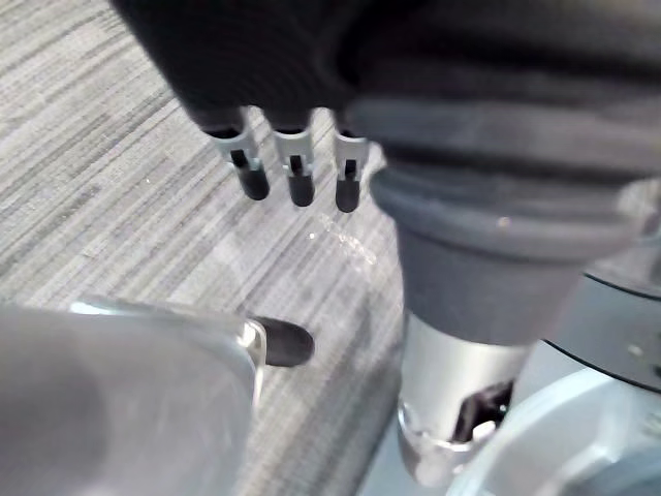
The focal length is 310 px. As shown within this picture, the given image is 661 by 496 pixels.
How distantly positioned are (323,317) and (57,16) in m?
0.65

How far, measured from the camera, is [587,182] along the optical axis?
4.9 cm

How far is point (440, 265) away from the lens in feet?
0.21

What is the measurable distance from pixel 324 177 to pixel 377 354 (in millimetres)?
338

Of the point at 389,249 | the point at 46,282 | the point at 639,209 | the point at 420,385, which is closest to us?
the point at 639,209

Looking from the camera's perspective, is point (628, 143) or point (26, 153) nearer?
point (628, 143)

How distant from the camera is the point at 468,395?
122 mm

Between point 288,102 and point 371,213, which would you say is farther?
point 371,213

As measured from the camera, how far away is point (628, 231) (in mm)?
72

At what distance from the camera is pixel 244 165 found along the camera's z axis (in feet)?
0.45

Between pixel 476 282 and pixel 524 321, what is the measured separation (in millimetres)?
39

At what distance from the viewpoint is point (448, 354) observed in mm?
79

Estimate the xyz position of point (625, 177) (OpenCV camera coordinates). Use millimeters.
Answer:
(63, -17, 67)

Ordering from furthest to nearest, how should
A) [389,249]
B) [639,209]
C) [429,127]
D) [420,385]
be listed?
[389,249], [420,385], [639,209], [429,127]

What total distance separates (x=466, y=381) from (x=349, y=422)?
0.45 m

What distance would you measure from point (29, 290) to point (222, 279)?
243mm

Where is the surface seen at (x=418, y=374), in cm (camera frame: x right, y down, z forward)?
(3.3, 4.7, 12.6)

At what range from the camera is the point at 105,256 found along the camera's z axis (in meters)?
0.45

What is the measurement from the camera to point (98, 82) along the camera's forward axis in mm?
487

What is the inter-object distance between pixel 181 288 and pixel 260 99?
1.535ft

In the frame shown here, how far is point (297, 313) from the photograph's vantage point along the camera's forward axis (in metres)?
0.52

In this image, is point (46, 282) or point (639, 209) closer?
point (639, 209)

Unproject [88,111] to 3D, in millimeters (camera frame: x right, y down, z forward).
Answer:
(-380, -223, 475)
